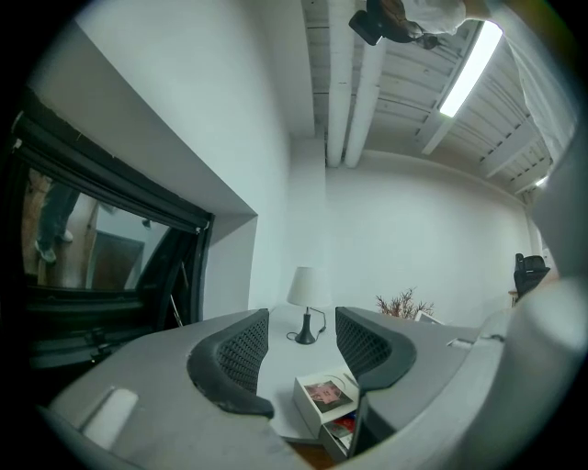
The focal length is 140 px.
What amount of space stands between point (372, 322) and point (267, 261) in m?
0.820

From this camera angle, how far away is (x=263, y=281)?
0.770m

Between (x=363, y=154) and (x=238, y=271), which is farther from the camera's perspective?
(x=363, y=154)

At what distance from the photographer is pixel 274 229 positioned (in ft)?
3.143

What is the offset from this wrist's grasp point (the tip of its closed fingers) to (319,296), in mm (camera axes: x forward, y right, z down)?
(433, 91, 198)

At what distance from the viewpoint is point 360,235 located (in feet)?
4.348

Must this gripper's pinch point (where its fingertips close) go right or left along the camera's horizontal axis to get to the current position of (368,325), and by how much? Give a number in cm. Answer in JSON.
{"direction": "right", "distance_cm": 3.6}

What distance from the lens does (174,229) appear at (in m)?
0.637

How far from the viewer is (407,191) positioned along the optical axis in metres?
1.350

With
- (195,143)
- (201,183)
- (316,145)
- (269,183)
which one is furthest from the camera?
(316,145)

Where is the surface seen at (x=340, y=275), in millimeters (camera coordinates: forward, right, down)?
(1264, 430, 386)

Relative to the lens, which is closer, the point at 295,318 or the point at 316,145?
the point at 295,318

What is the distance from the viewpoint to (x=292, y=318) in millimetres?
818

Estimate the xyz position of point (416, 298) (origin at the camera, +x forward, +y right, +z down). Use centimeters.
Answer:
(108.9, 125.4, 65.6)

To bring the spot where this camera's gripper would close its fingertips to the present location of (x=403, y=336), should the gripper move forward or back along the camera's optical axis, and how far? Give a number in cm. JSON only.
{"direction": "back", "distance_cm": 6.1}

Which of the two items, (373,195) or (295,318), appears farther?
(373,195)

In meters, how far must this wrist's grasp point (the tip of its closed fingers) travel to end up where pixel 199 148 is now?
0.405

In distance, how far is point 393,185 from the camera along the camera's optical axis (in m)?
1.388

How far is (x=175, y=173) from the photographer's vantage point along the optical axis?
12.91 inches

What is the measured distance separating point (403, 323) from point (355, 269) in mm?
1331

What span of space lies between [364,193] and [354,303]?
1.162m

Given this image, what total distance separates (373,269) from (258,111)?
1.517 meters

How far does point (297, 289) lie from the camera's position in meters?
0.568

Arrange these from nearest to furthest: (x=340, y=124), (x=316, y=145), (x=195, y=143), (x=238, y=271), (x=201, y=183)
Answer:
(x=195, y=143), (x=201, y=183), (x=238, y=271), (x=340, y=124), (x=316, y=145)

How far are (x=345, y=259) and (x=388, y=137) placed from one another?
1.759 metres

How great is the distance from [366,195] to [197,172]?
1.538m

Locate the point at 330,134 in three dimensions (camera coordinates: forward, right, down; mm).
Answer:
(1140, 335, -977)
